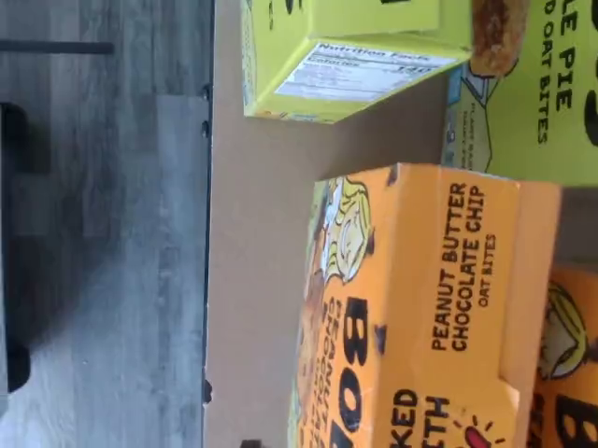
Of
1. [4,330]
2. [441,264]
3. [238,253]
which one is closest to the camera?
[441,264]

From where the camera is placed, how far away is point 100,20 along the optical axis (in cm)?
96.0

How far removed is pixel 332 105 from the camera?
24.2 cm

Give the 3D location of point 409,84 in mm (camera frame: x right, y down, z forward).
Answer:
(36, -52, 196)

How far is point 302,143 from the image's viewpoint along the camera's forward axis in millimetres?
298

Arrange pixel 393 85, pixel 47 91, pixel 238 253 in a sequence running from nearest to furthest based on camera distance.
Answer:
pixel 393 85 < pixel 238 253 < pixel 47 91

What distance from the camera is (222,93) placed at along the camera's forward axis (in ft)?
0.952

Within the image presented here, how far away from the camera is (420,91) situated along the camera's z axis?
307 mm

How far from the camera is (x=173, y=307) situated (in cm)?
100.2

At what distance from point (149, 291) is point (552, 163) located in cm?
87.3

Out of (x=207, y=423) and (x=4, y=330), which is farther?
(x=4, y=330)

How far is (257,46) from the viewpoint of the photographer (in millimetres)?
231

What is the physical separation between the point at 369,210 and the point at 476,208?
1.40 inches

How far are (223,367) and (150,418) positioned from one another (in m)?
0.788

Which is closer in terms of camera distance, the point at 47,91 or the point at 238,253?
the point at 238,253

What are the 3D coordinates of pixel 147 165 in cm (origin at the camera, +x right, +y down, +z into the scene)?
(-27.8, -11.9, 98.3)

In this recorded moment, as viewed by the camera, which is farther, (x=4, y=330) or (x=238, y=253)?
(x=4, y=330)

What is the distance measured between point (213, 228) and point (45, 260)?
0.781 metres

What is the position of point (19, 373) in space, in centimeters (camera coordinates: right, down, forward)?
(-43.8, 21.2, 86.2)

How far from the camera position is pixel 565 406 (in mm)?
196

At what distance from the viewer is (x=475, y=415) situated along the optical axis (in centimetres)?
15.8

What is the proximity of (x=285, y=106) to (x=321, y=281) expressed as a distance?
79 mm

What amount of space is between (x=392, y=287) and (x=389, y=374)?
2.4cm
